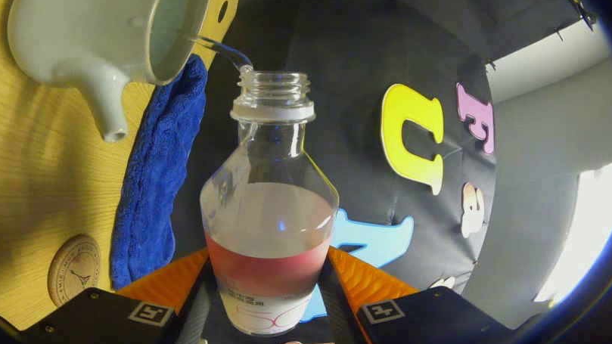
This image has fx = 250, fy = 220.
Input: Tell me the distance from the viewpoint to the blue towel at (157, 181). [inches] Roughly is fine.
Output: In camera coordinates, the blue towel at (157, 181) has a depth of 9 in.
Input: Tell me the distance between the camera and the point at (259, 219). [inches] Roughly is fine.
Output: By my estimate, the point at (259, 219) is 3 in from the camera.
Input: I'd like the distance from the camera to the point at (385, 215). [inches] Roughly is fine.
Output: The point at (385, 215) has a depth from the camera of 25 in.
